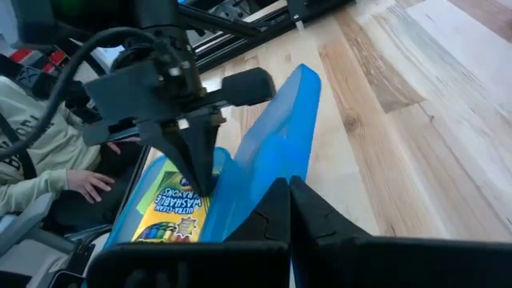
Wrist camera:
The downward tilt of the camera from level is 41°.
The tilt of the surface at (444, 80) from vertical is 90°.
